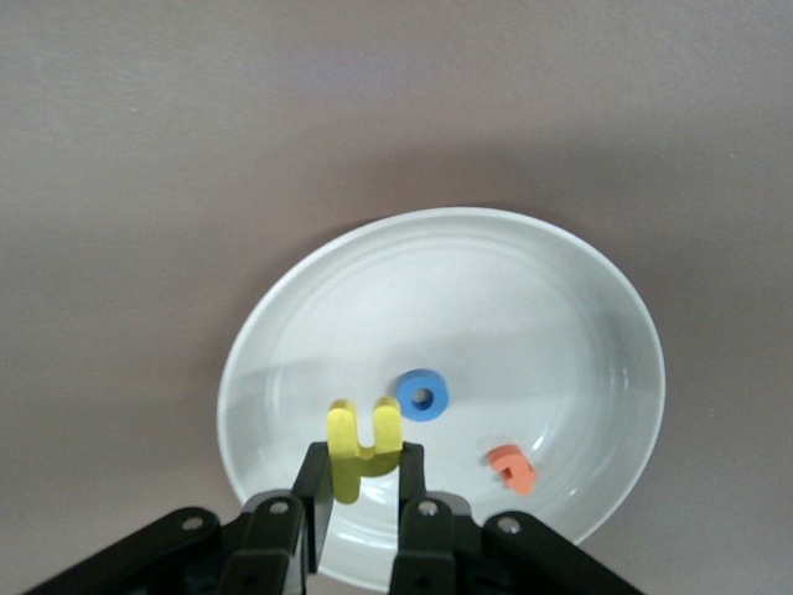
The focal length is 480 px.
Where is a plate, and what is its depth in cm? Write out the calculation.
Position in the image: (491, 298)
Endpoints: (237, 339), (663, 391)
Apparent size = √((663 - 237)² + (391 - 339)²) = 429 px
True size ≈ 18.6 cm
Depth = focal length × true size / apparent size = 480 × 18.6 / 429 = 20.8 cm
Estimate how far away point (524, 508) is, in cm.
25.2
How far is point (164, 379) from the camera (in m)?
0.224
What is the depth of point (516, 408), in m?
0.236
